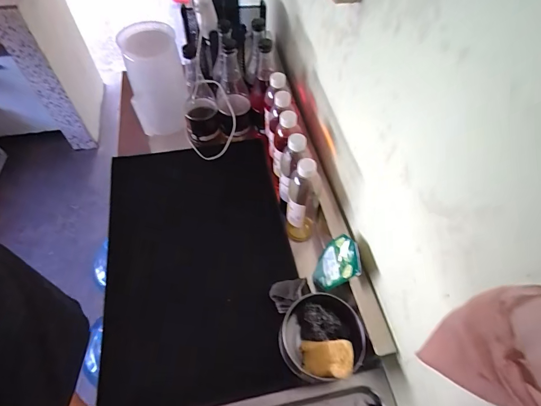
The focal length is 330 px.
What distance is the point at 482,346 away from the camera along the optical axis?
1.039ft

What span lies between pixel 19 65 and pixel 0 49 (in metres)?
0.080

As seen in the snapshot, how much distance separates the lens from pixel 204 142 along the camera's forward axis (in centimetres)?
85.9

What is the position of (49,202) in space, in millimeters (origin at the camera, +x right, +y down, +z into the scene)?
(-1159, -5, 1724)

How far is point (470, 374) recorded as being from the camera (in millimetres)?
338

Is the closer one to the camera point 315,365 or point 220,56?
point 315,365

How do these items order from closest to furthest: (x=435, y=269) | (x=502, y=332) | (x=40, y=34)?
1. (x=502, y=332)
2. (x=435, y=269)
3. (x=40, y=34)

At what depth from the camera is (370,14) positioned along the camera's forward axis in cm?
50.6

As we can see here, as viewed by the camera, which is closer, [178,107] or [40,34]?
[178,107]

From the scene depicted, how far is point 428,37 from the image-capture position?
378 mm

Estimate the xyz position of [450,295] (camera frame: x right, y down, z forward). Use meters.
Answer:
(0.216, 0.111, 0.396)

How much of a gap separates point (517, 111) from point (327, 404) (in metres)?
0.550

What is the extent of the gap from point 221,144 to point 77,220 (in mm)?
1254

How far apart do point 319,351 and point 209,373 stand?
1.131ft

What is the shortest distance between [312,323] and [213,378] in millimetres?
342

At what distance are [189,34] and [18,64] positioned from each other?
1.117m

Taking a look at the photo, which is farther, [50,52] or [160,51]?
[50,52]

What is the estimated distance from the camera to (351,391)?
1.973 ft

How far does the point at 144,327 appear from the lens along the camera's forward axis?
74.2 centimetres

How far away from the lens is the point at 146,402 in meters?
0.756

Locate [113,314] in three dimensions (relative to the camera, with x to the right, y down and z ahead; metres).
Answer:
(-0.348, 0.247, 0.729)

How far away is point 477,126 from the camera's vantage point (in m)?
0.373

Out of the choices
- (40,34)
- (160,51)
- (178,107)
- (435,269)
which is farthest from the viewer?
(40,34)
